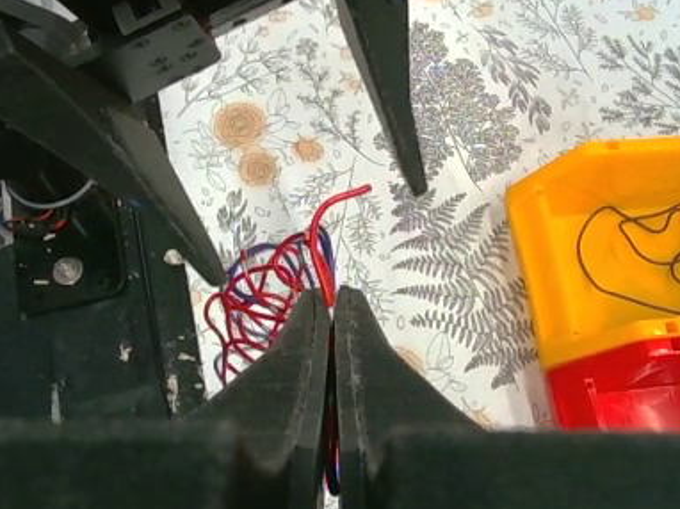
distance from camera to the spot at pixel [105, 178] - 8.6 in
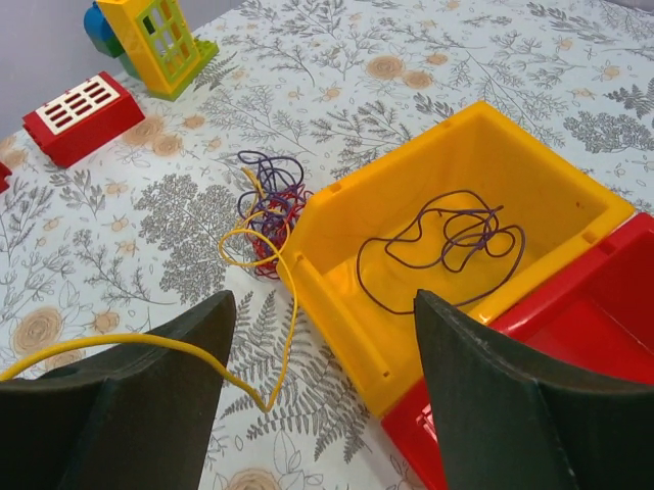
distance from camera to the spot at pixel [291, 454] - 9.6 in
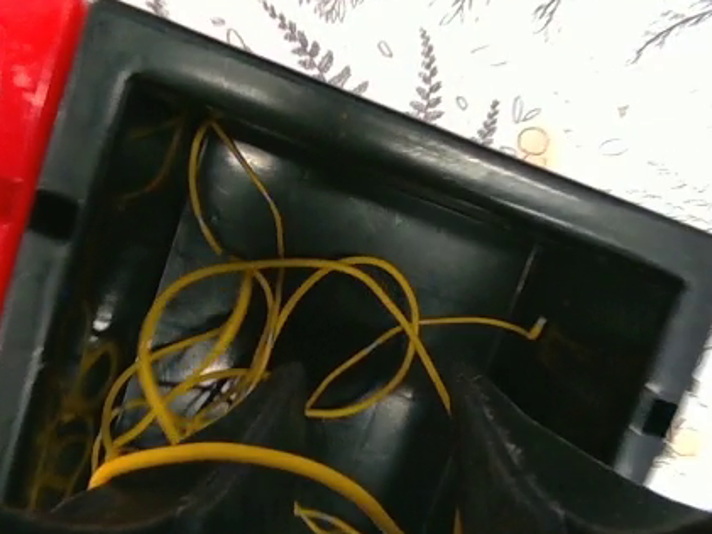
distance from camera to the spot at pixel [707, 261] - 4.6 in
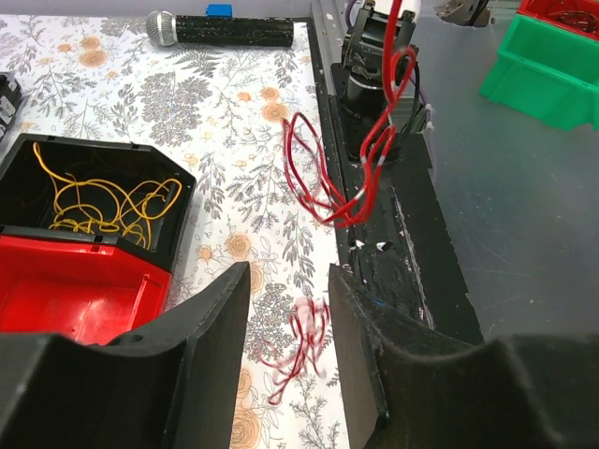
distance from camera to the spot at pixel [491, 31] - 26.7 in
